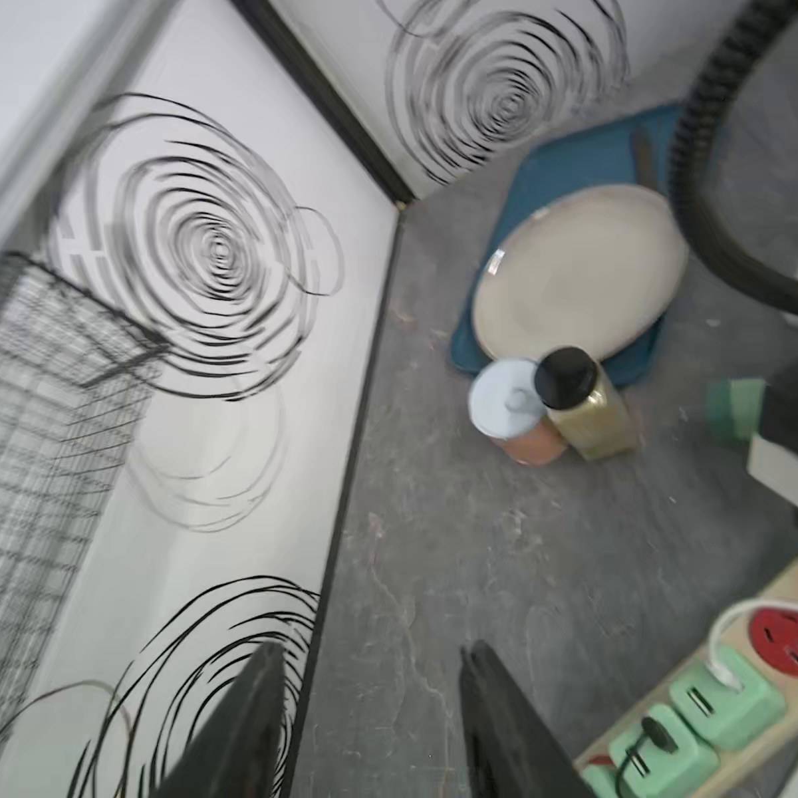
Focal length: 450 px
| the plug at 728,716 width (real) (cm) | 4.1 |
| the plug at 728,716 distance from viewpoint (cm) | 21.3 |
